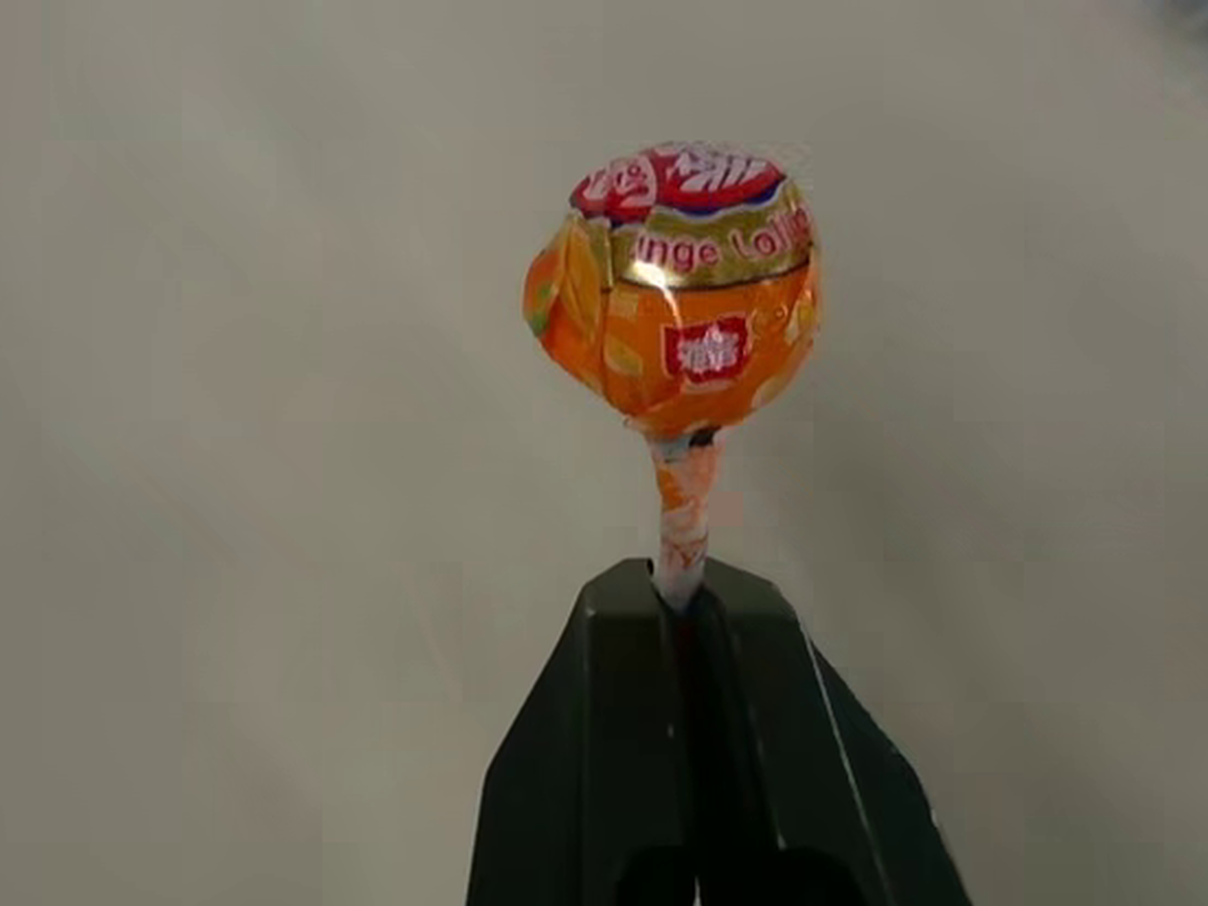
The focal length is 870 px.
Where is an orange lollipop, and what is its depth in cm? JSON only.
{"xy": [674, 286], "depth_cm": 8.0}
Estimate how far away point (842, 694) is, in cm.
7.0
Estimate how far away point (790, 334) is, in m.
0.082
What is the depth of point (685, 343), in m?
0.080
